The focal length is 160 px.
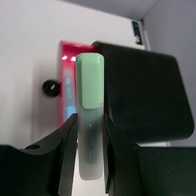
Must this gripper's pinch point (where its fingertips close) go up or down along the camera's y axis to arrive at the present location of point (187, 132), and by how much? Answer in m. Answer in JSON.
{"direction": "down", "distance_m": 0.048}

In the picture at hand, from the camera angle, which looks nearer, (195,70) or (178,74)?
(178,74)

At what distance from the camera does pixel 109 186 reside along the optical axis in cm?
7.0

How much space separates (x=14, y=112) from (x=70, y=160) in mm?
313

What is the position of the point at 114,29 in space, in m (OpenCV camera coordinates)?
(0.061, -0.247, 0.577)

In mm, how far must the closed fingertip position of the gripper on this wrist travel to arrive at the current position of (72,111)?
109

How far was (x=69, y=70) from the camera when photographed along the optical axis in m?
0.282

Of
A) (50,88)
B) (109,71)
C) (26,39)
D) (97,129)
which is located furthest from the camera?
(26,39)

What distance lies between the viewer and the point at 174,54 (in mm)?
527

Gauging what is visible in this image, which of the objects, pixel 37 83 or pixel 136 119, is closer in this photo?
pixel 136 119

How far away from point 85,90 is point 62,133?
1.80 inches

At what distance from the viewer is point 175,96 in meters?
0.313

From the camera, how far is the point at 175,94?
0.315m

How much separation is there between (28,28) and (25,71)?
13.2 centimetres

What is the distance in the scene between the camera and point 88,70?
0.127 m

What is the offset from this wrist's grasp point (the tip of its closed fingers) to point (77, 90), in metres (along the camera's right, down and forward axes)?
(-0.010, -0.025, -0.015)

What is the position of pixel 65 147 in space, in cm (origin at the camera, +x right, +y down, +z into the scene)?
(-1.6, 2.5, 8.0)

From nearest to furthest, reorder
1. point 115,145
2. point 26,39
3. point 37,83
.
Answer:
point 115,145
point 37,83
point 26,39

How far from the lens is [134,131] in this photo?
25.3 centimetres

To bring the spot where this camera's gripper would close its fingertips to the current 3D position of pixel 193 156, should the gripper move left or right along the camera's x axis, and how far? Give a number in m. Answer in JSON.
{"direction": "right", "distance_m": 0.026}

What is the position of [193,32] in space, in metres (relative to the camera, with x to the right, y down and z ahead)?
(0.281, -0.191, 0.467)

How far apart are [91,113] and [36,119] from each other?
0.914 ft

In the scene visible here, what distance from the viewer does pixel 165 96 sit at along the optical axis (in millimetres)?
302

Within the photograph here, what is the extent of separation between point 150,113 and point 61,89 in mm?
152

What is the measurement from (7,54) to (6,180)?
43.2 centimetres

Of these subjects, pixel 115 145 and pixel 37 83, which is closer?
pixel 115 145

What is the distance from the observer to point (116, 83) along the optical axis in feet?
0.870
